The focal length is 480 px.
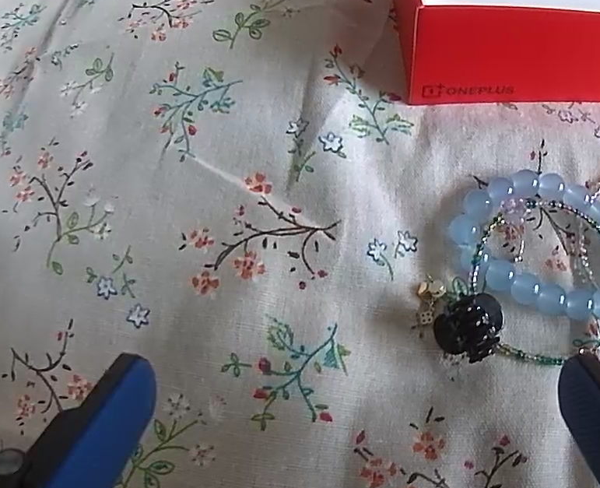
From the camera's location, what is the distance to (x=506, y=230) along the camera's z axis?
16.9 centimetres

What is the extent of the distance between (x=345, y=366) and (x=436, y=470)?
0.05m

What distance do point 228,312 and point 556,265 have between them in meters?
0.12

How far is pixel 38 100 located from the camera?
23.6cm

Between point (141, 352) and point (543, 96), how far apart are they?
0.649 ft

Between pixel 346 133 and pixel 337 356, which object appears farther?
pixel 346 133

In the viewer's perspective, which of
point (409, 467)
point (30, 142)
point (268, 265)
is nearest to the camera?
point (409, 467)

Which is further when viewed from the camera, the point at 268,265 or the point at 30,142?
the point at 30,142

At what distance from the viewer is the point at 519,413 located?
14.3cm

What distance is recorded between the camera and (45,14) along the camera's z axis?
0.943ft

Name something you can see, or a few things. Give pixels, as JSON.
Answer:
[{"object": "blue bead bracelet", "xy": [529, 247]}]

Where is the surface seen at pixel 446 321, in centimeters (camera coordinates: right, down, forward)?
(4.7, 2.5, 14.9)

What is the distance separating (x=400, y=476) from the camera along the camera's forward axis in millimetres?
140

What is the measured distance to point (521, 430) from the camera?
140 millimetres

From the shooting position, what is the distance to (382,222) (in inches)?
6.94

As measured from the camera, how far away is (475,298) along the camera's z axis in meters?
0.15

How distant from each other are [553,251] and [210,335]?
13.1 centimetres

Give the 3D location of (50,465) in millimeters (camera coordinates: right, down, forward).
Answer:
(-43, 37, 67)
